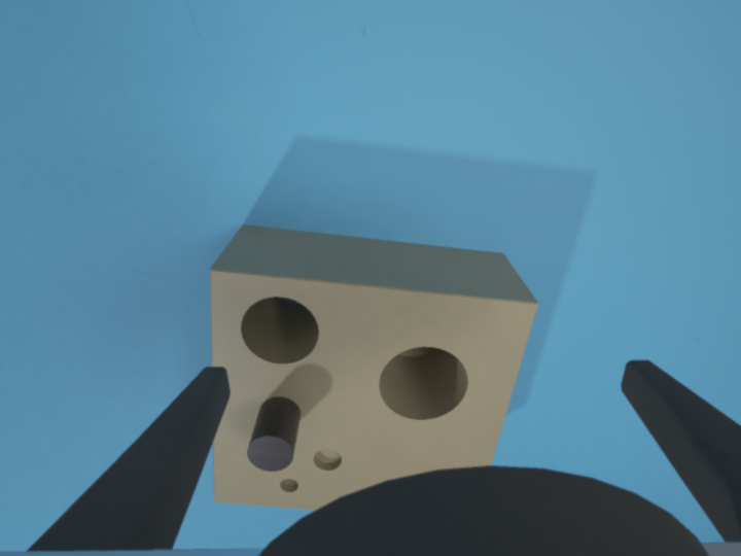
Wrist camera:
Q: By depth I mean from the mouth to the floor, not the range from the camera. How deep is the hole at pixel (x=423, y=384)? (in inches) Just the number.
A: 1.7
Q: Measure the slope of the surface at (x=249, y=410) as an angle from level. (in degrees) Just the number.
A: 0
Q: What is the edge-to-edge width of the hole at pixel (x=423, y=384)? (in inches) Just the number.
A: 1.3
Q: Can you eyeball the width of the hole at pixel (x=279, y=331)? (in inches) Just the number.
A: 1.1
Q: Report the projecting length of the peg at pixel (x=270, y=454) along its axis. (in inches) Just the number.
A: 0.8
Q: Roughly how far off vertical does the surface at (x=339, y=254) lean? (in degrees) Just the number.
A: 0
